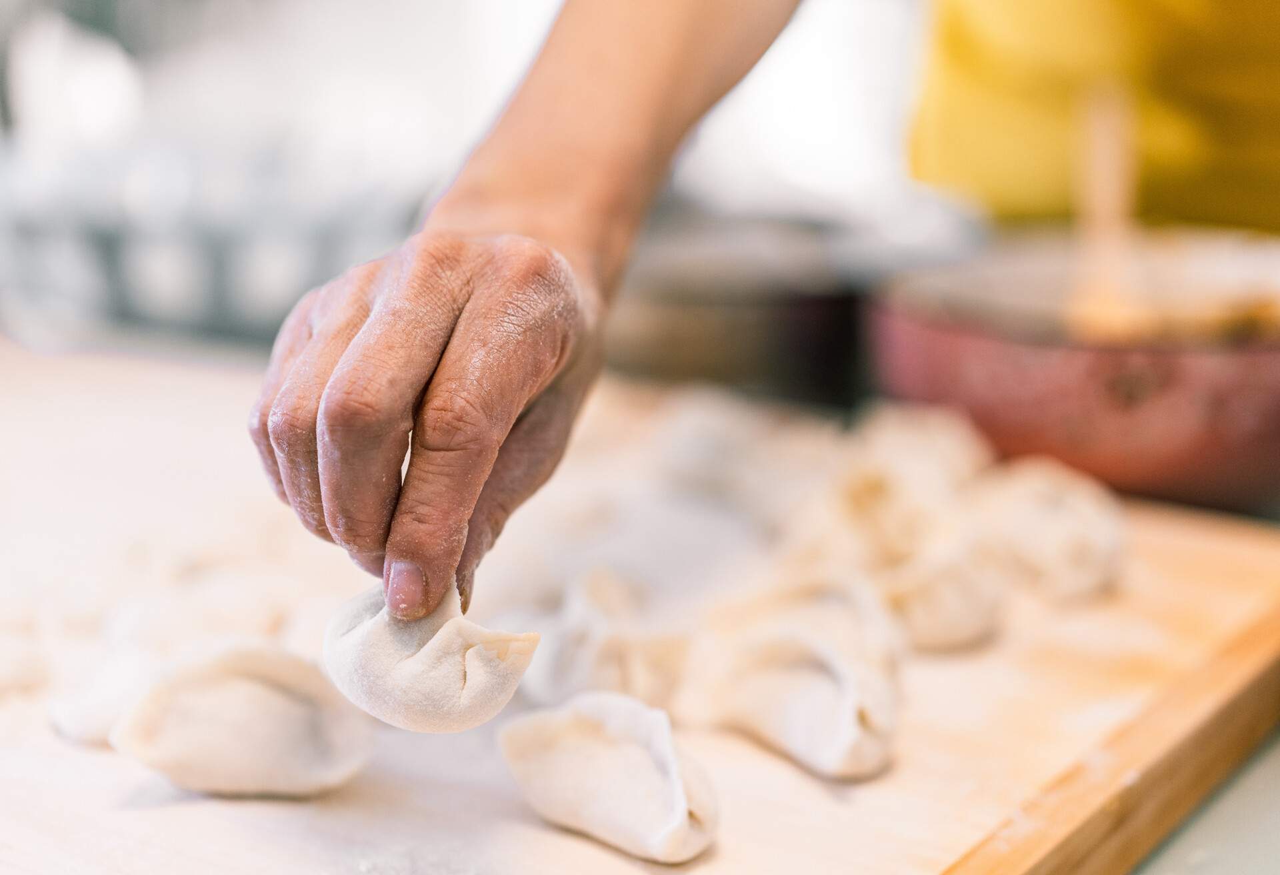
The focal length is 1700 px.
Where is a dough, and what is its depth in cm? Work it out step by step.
Location: (246, 727)
Endpoints: (121, 719), (371, 734)
Apparent size = √((371 - 121)² + (734 - 719)²) = 250 px
Physical size ≈ 5.9 cm
Distance from the camera = focal length × physical size / apparent size = 1700 × 5.9 / 250 = 40.1 cm
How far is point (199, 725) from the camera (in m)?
0.394
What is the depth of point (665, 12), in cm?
43.5
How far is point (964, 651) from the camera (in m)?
0.502
